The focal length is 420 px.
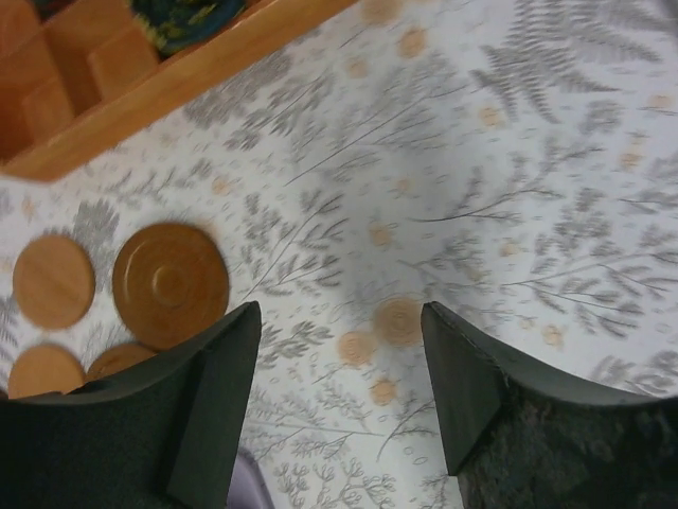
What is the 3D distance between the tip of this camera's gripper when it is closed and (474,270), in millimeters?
179

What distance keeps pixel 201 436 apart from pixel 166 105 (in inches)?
12.81

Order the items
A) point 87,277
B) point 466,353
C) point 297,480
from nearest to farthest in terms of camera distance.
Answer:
point 466,353, point 297,480, point 87,277

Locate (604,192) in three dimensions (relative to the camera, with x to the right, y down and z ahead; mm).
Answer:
(178, -46, 280)

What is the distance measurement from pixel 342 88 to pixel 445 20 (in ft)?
0.293

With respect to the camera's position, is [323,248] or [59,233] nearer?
[323,248]

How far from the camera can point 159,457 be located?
0.230 ft

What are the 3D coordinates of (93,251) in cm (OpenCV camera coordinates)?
(-22.8, -0.7, 37.7)

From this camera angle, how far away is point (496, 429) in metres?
0.080

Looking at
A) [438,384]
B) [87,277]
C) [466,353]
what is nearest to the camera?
[466,353]

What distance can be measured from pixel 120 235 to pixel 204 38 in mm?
187

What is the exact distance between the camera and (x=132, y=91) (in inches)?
12.24

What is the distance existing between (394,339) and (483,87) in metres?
0.196

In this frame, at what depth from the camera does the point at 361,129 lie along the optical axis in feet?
1.045

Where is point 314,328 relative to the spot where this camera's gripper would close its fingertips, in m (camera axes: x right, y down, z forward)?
(-0.022, 0.036, 0.180)

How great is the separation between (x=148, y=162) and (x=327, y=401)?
10.06 inches

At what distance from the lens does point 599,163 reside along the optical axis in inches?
11.03

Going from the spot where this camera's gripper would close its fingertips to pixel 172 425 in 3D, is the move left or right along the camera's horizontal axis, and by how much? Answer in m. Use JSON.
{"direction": "left", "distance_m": 0.031}

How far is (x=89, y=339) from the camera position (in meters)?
0.380

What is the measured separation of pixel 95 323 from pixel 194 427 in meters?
0.352

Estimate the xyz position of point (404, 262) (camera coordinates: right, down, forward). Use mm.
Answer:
(46, 2, 312)

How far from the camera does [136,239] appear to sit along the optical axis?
0.356 meters

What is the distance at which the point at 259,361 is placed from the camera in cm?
34.0

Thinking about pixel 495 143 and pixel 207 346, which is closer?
pixel 207 346

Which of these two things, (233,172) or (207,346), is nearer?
(207,346)

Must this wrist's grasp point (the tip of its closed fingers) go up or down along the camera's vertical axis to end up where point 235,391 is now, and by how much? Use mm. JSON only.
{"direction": "down", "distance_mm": 19}

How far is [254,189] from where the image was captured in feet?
1.114
